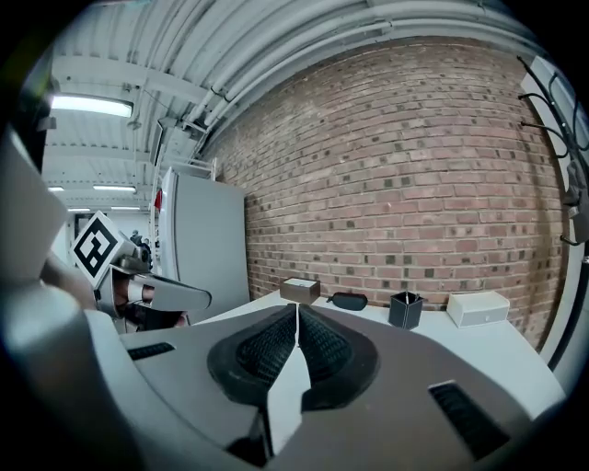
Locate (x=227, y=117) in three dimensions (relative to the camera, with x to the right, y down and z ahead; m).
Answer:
(-0.888, -1.537, 1.361)

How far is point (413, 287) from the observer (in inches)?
19.71

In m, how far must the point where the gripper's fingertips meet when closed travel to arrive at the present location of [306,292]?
0.61

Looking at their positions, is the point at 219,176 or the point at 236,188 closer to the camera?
the point at 236,188

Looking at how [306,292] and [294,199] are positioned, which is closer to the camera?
[306,292]

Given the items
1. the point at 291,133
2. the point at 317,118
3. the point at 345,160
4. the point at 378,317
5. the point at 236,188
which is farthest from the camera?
the point at 236,188

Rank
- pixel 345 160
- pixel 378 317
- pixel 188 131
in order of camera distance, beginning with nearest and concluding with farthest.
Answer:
1. pixel 378 317
2. pixel 345 160
3. pixel 188 131

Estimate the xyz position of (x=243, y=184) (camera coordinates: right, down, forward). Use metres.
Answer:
(-0.472, -0.460, 1.149)

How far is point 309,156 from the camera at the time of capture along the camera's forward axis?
0.78 m

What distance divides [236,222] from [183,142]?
1811 mm

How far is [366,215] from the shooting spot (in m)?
0.62

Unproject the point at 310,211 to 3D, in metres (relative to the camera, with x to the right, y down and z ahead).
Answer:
(0.081, -0.144, 0.788)

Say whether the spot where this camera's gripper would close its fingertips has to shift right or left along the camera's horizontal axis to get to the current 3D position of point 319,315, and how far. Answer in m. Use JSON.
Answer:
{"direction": "right", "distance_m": 0.024}

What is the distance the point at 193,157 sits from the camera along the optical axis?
1.80m

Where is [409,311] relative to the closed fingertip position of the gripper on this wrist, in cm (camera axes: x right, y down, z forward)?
(38.6, 20.1, 25.2)

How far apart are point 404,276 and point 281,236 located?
2.404 ft

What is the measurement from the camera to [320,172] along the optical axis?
742mm

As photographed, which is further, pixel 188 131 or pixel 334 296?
pixel 188 131

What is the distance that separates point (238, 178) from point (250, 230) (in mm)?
526

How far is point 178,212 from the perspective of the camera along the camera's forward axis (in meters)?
0.64

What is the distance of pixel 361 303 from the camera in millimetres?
545

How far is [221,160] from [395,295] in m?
1.96

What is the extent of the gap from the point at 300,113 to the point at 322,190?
24.85 inches

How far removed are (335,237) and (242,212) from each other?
0.71m

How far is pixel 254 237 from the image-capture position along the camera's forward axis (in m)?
1.07

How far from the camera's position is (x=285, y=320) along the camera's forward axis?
92 mm

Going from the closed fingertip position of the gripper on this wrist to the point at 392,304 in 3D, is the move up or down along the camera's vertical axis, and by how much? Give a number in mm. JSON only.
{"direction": "down", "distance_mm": 202}
